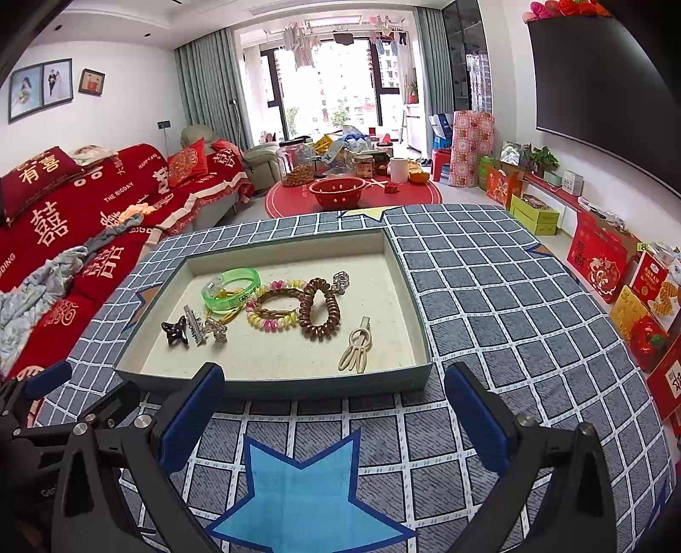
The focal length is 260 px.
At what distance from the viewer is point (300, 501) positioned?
12.7cm

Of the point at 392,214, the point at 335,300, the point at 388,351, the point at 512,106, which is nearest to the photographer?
the point at 388,351

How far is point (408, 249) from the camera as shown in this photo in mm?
344

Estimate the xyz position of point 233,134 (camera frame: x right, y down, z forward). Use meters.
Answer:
(-1.275, -1.985, 2.730)

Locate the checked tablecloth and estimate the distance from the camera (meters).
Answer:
(511, 297), 0.244 meters

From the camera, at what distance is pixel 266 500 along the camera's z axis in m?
0.128

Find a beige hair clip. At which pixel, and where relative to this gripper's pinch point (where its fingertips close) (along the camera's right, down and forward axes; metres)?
[358,344], offset (0.020, 0.011, 0.096)

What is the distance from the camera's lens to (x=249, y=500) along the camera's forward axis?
12.7 centimetres

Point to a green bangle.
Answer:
(232,289)

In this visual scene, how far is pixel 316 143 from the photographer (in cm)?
140.6

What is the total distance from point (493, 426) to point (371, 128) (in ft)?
5.997

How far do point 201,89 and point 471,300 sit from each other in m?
3.726

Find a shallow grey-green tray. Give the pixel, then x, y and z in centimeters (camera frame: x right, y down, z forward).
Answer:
(419, 323), at (6.8, 2.6, 20.0)

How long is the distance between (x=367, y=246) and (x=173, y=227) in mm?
1193

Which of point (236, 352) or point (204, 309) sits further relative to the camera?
point (204, 309)

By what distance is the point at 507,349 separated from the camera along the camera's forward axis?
0.195 metres

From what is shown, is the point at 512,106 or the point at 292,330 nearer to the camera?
the point at 292,330

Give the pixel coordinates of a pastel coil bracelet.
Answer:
[273, 308]

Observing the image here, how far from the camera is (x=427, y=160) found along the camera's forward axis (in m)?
2.978

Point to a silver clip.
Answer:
(194, 323)

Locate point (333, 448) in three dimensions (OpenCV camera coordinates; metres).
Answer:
(0.000, 0.109, 0.157)

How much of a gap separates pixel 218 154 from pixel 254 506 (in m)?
2.333

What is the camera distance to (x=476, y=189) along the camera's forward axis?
6.996 feet
